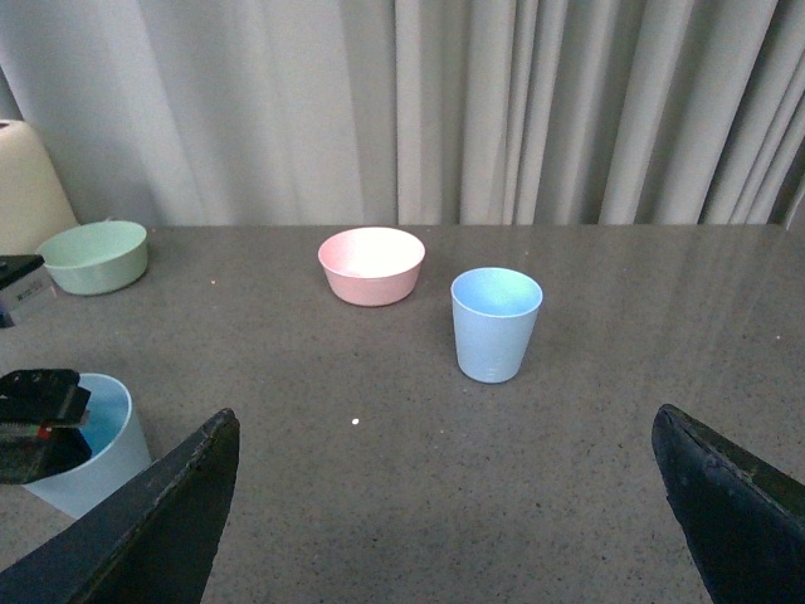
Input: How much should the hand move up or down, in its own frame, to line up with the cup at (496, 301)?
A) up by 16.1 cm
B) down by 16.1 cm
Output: B
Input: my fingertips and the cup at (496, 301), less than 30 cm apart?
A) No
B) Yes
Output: A
